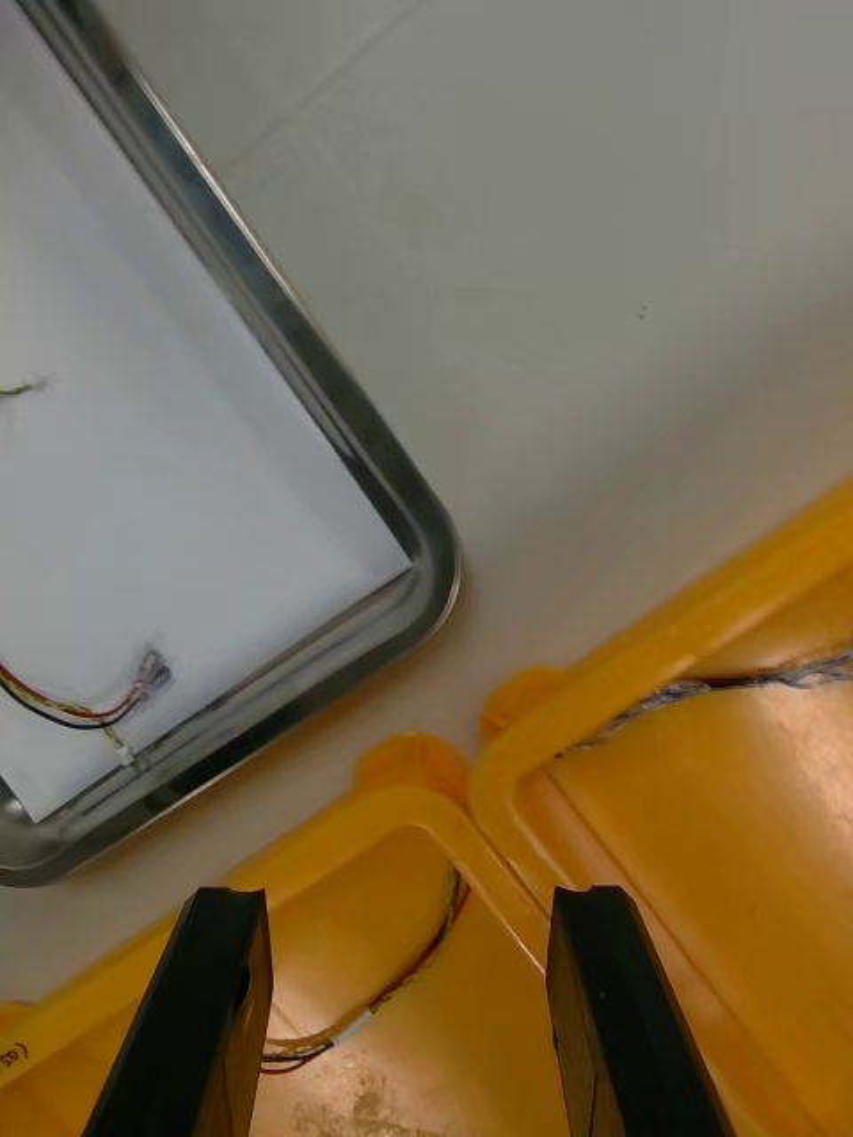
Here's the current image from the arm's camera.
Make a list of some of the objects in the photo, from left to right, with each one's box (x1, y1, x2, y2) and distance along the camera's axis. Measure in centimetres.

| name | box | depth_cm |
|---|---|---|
| yellow plastic bin | [0, 737, 567, 1137] | 33.0 |
| metal tray | [0, 0, 460, 887] | 27.7 |
| white paper sheet | [0, 0, 409, 821] | 29.0 |
| wire harness | [0, 648, 172, 762] | 30.5 |
| wire harness | [261, 869, 469, 1075] | 33.4 |
| black cable | [263, 1043, 332, 1064] | 33.4 |
| black cable | [263, 1048, 331, 1068] | 33.3 |
| yellow plastic bin | [471, 483, 853, 1137] | 30.2 |
| wire harness | [554, 647, 853, 757] | 28.6 |

